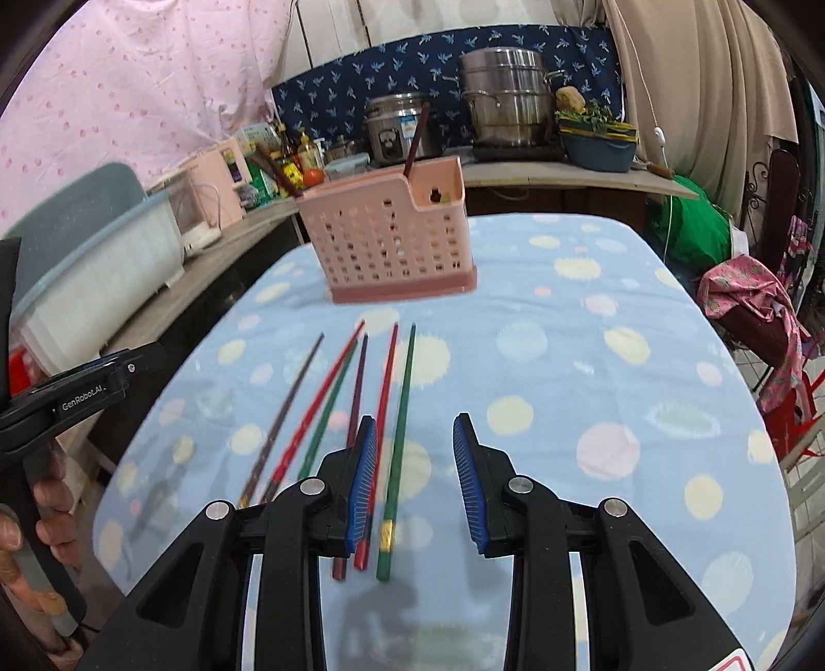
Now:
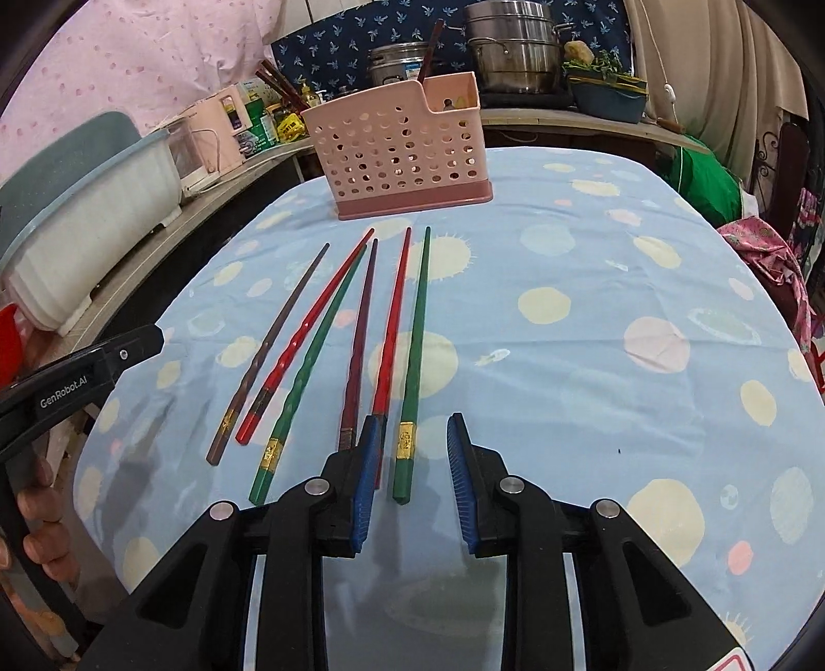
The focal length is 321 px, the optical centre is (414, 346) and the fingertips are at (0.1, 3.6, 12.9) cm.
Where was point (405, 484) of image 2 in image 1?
[386, 570]
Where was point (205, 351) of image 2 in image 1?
[216, 433]
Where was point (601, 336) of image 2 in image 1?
[556, 446]
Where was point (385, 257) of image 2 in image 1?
[374, 356]
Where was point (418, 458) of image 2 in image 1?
[397, 551]
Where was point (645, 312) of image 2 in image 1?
[602, 418]
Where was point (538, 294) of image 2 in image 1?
[505, 405]
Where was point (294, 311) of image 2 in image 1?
[294, 407]
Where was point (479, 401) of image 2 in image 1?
[447, 506]
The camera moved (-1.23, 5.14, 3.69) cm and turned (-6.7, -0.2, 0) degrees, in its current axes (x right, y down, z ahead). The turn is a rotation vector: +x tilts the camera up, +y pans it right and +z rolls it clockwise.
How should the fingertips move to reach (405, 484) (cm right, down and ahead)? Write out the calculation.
Same point in image 1: (386, 570)
Lens distortion: too large to triangulate
Depth by eye ≈ 13.5 cm
Right of the camera ≈ -0.4 cm
Down from the camera ≈ 6.2 cm
Offset = (right, down, depth) − fingertips = (-0.4, 6.2, 13.5) − (0.1, 3.6, 12.9) = (-0.5, 2.6, 0.6) cm
Would the fingertips close on that exact spot? no
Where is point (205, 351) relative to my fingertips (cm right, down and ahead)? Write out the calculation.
Same point in image 1: (216, 433)
Lens distortion: too large to triangulate
Depth by eye ≈ 24.3 cm
Right of the camera ≈ -18.7 cm
Down from the camera ≈ 0.4 cm
Offset = (right, down, depth) − fingertips = (-18.7, 0.4, 24.3) − (0.1, 3.6, 12.9) = (-18.8, -3.2, 11.4) cm
Would the fingertips close on that exact spot? no
